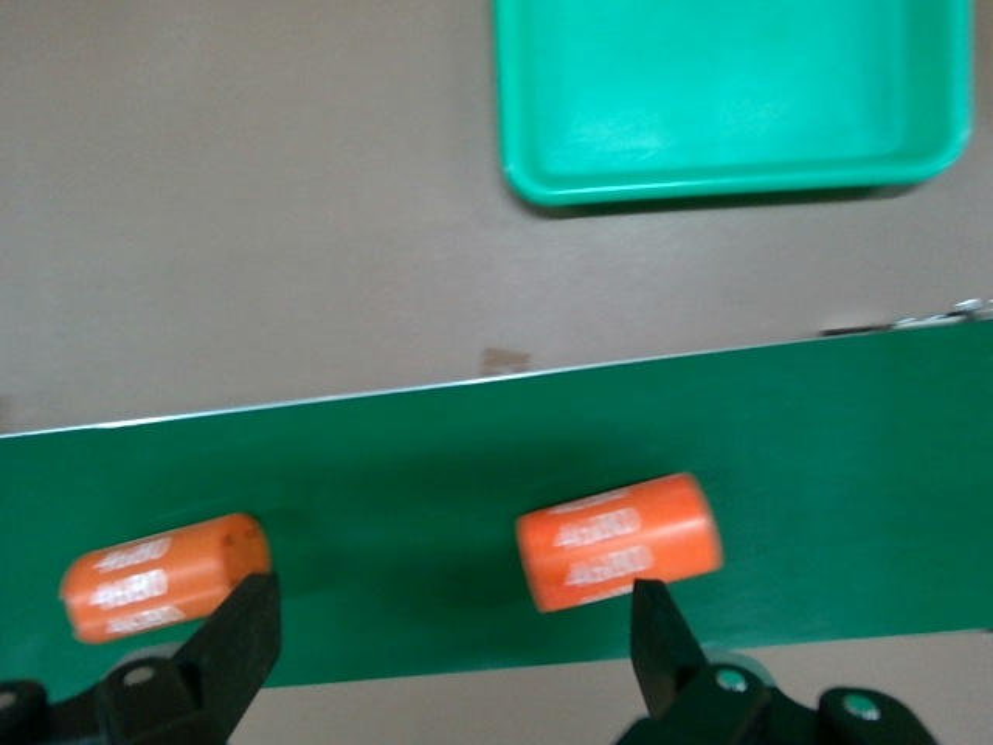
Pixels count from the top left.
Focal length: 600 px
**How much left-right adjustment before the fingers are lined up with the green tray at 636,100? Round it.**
Right 0.09 meters

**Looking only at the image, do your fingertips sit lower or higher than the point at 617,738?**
Higher

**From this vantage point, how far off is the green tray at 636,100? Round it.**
0.35 meters

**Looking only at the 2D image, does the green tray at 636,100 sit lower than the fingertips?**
No

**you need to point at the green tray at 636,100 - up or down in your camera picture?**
Up

